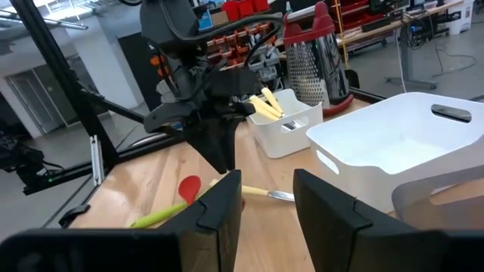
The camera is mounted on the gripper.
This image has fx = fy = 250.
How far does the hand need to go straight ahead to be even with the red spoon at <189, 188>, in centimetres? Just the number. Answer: 29.0
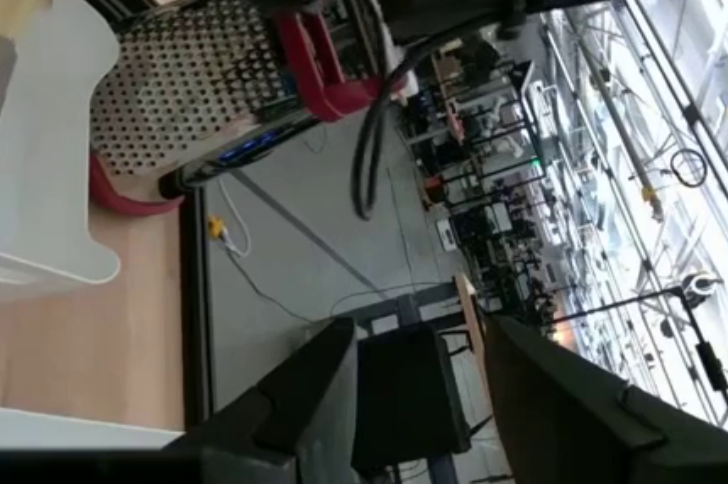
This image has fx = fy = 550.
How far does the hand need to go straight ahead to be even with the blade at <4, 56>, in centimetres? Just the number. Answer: 22.8
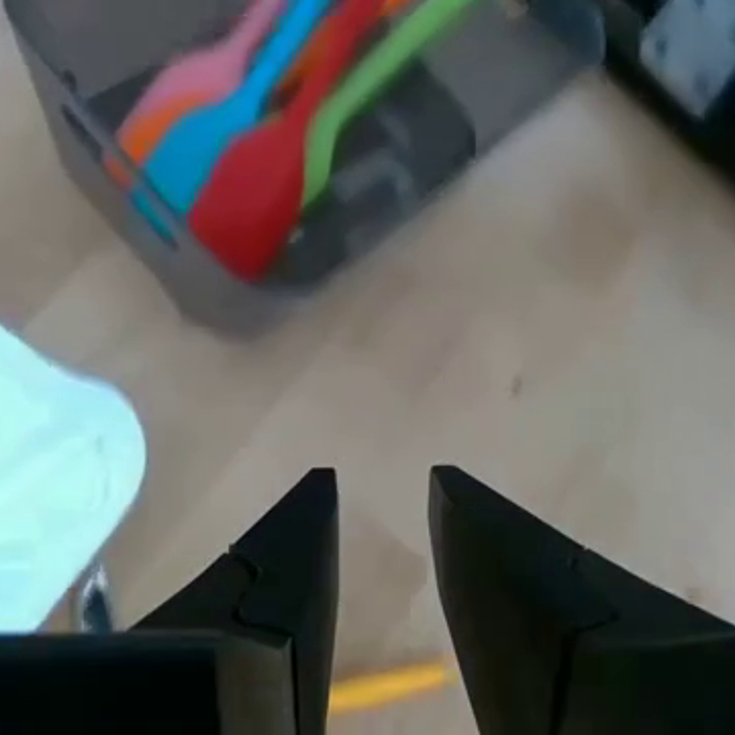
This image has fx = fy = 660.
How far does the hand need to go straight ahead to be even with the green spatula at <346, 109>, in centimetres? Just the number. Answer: 18.6
